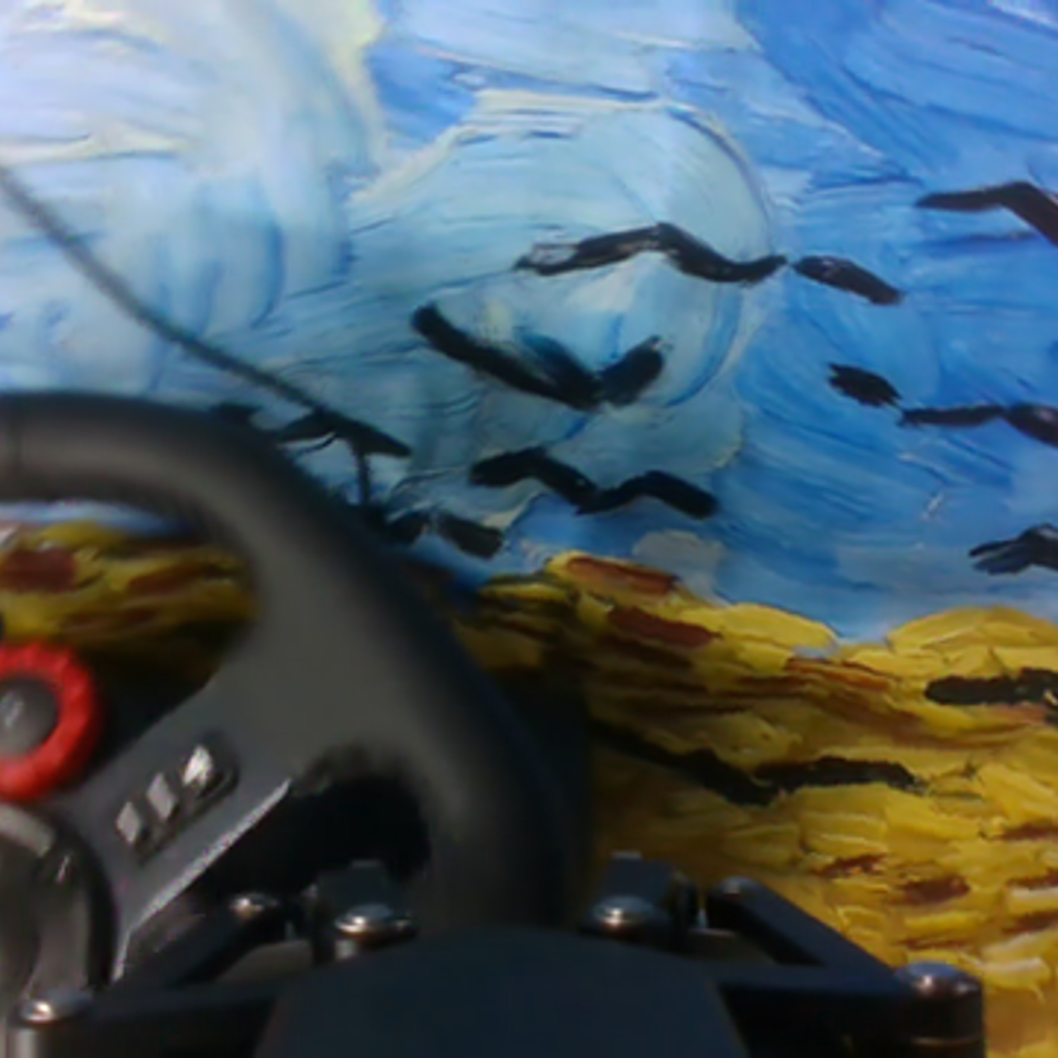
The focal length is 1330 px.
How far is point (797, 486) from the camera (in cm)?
37.4
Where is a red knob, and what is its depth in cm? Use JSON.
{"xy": [19, 709], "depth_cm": 30.4}
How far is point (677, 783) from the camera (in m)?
0.43
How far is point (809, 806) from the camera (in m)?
0.43
